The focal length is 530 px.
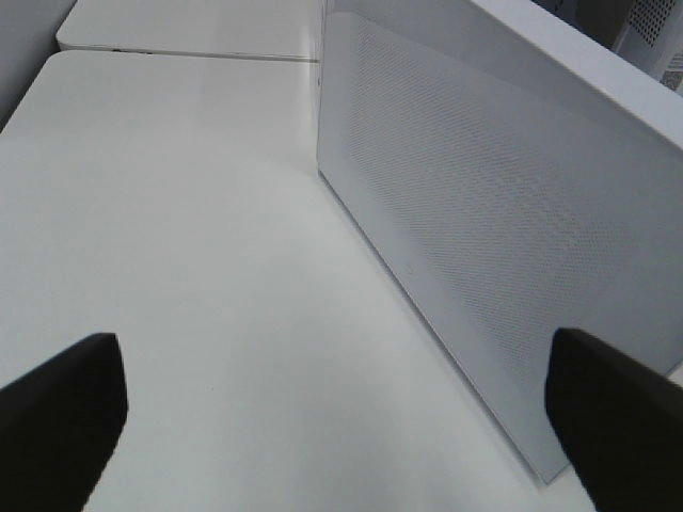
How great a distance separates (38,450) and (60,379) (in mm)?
12

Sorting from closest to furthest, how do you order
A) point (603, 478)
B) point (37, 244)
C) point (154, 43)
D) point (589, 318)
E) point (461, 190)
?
1. point (603, 478)
2. point (589, 318)
3. point (461, 190)
4. point (37, 244)
5. point (154, 43)

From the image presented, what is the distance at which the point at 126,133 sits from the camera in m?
0.578

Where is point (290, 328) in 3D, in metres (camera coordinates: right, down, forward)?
(-0.039, 0.077, 0.424)

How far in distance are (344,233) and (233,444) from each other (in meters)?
0.211

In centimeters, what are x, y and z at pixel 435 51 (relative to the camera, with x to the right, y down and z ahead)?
(5.8, -10.9, 31.9)

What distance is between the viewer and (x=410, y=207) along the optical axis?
1.320ft

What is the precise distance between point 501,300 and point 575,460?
0.231 metres

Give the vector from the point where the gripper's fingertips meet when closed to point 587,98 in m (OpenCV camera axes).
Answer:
(0.109, -0.091, 0.113)

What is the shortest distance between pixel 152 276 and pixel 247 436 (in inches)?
6.51

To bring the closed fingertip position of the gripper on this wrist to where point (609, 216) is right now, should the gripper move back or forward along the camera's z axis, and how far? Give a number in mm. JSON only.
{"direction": "forward", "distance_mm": 122}

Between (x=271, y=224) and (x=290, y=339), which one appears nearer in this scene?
(x=290, y=339)

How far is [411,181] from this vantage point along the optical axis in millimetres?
389

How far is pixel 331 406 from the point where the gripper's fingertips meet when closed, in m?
0.277

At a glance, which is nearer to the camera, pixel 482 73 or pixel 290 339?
pixel 482 73

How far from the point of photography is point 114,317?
1.386 feet

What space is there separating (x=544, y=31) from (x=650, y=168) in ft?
0.288

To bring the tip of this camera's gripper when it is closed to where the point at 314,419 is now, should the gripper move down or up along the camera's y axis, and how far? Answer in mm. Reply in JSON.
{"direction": "down", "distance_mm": 101}

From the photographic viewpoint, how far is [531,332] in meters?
0.317

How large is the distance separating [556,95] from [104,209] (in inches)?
16.25

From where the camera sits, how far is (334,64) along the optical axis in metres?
0.446

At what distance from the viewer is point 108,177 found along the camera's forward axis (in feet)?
1.744

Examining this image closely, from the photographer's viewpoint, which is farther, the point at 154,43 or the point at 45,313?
the point at 154,43

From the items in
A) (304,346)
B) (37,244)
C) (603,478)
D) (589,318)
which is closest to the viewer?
(603,478)

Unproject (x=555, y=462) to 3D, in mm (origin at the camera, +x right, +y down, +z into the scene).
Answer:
(136, 145, 335)

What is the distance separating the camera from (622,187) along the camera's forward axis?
0.761 ft

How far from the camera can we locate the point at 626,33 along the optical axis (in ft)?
1.835
